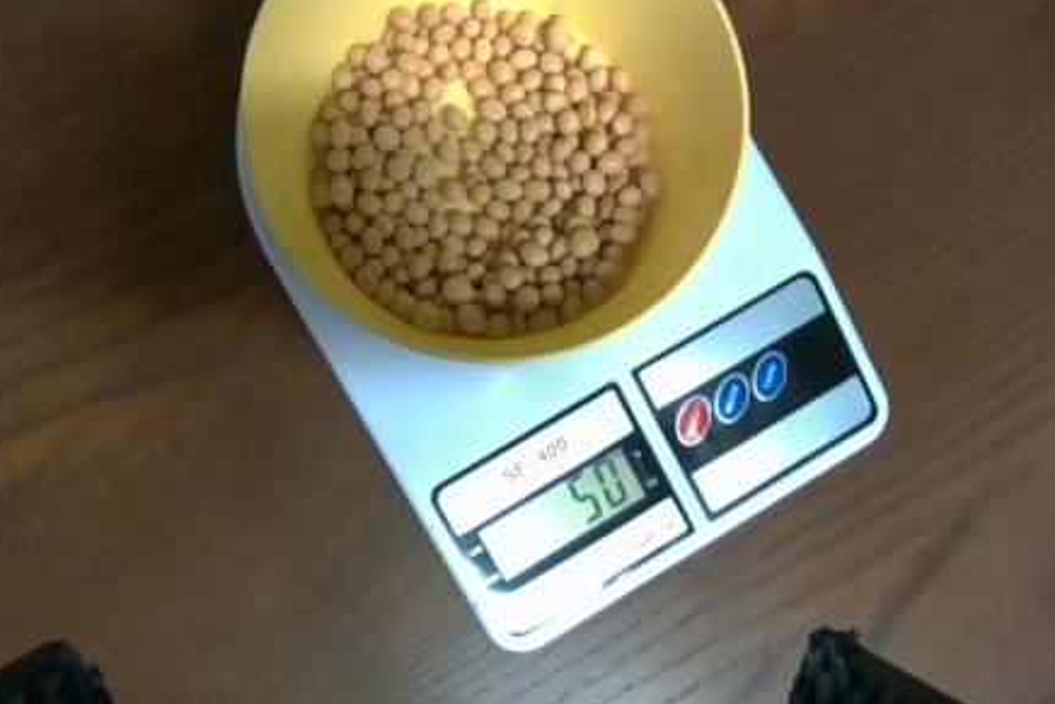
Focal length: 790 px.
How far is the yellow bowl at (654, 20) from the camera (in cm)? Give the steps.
Real size ≈ 11.8 cm
Edges: (250, 169), (741, 169)
Apparent size = 741 − 250 = 491 px
Distance from the camera = focal length × real size / apparent size = 790 × 11.8 / 491 = 19.0 cm
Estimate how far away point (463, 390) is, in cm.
23.9
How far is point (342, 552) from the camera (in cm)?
25.9
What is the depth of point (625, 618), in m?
0.264
